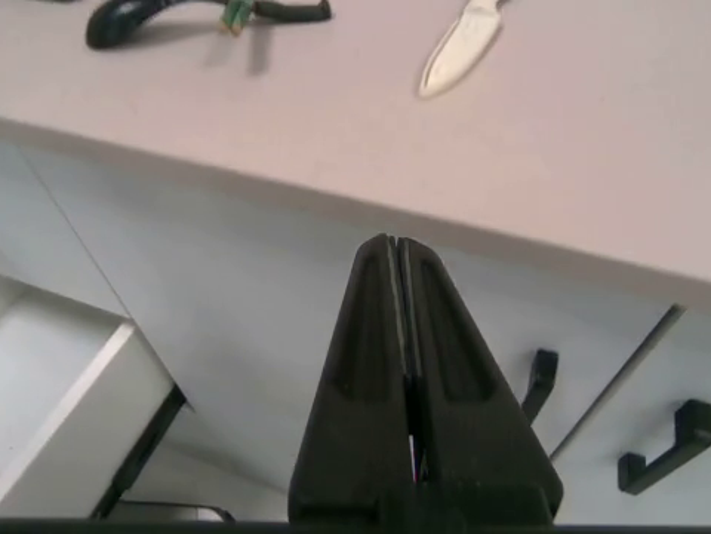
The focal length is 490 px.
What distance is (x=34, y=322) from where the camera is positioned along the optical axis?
23.87 inches

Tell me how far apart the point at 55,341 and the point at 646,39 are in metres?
0.660

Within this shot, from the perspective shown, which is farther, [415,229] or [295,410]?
[295,410]

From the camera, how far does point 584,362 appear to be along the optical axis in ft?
0.809

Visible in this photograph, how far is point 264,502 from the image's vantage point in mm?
718

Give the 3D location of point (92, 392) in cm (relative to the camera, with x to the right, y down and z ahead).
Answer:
(-23.4, 11.1, 42.7)

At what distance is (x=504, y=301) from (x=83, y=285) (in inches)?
13.48

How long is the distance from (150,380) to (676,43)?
20.14 inches

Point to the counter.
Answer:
(658, 149)

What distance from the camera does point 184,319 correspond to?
36.7cm

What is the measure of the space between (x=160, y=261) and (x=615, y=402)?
0.284m

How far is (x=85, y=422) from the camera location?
0.433 m

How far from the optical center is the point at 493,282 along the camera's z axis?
22.2cm

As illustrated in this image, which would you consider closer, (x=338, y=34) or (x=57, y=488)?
(x=338, y=34)

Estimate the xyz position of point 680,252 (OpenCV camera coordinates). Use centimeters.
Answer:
(12.0, -0.5, 17.4)

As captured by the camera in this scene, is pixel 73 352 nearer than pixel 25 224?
No

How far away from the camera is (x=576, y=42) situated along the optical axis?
0.782 ft

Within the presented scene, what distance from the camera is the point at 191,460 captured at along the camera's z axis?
0.764 metres
